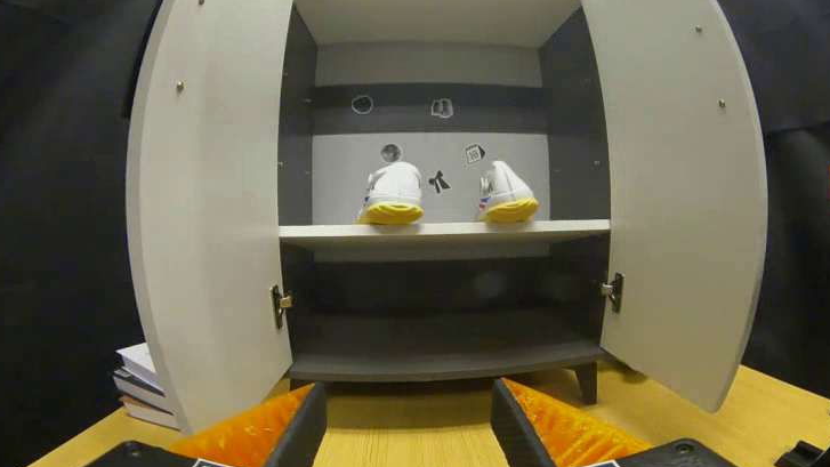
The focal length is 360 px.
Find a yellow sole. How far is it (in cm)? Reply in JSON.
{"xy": [386, 215], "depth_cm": 39.0}
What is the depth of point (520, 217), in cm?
40.2
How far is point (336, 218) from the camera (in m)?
0.67
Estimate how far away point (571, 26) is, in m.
0.47
